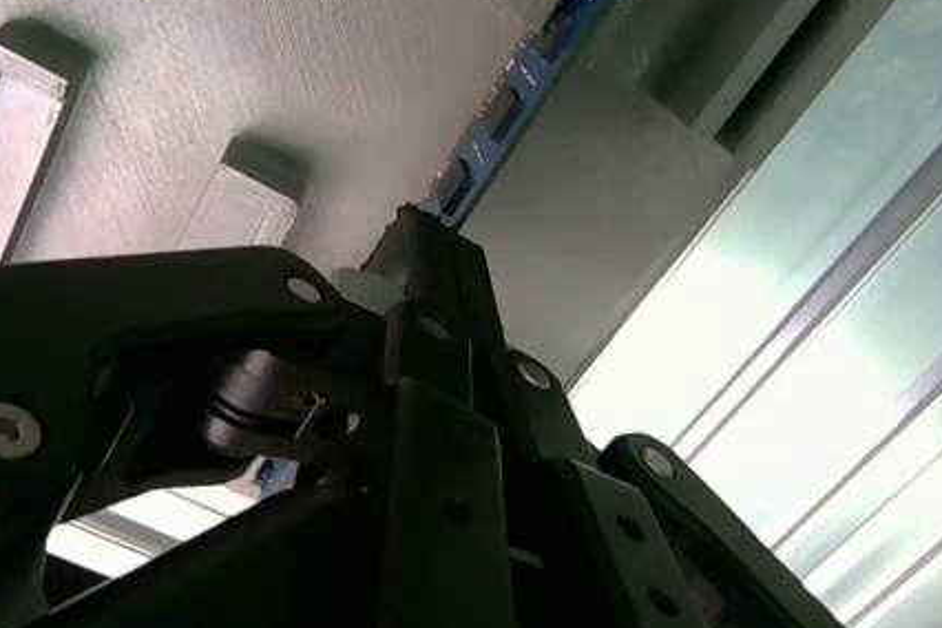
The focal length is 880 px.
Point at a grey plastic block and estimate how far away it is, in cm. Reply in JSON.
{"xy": [806, 1], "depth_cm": 13.9}
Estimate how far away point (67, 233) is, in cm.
18.4
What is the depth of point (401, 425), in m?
0.10
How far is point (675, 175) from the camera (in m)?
0.18
